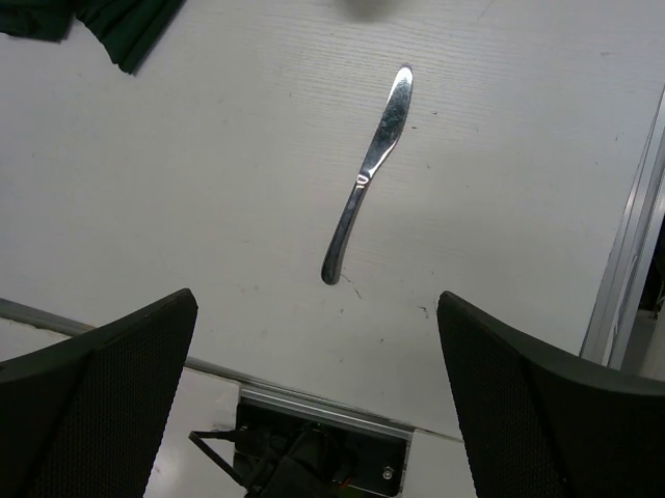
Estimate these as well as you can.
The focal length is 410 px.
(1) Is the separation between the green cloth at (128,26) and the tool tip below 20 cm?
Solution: No.
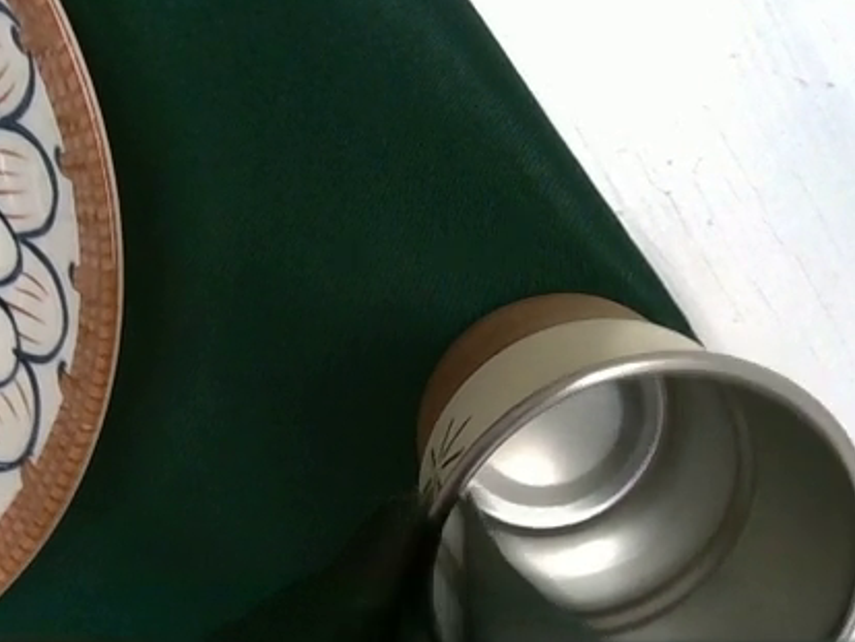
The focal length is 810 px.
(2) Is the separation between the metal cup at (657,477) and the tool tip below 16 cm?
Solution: Yes.
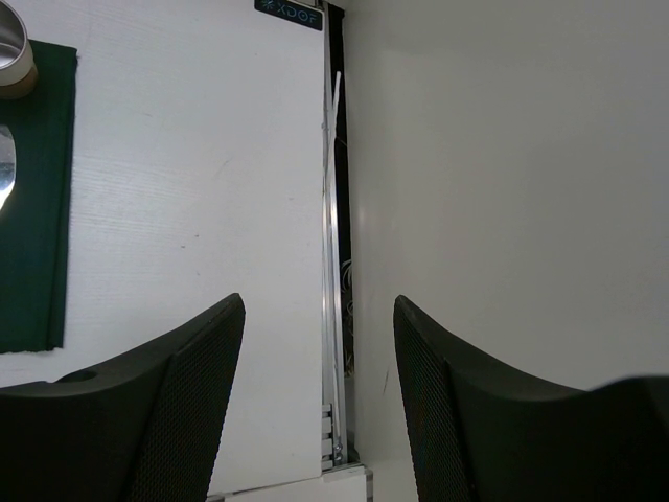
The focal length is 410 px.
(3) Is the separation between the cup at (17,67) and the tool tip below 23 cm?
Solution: No.
